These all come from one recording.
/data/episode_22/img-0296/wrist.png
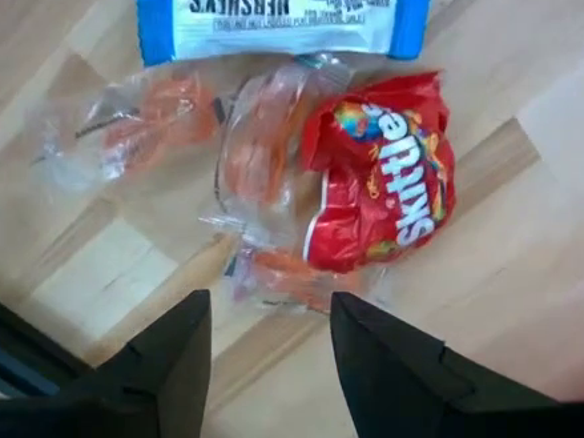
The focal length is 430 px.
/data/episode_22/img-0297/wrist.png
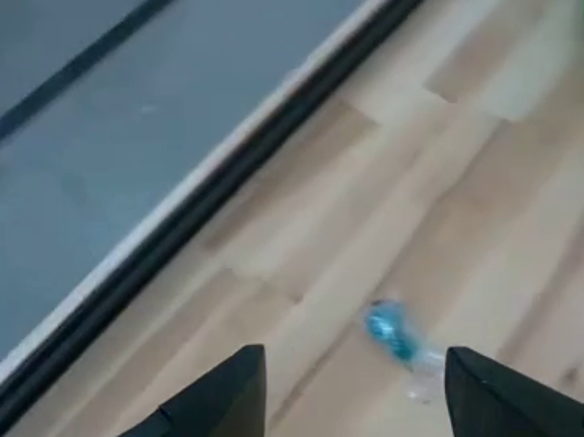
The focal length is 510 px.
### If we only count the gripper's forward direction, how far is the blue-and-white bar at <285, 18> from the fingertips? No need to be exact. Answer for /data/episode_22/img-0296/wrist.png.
48 millimetres

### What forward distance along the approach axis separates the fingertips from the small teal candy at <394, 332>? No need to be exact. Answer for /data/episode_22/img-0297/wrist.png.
223 millimetres

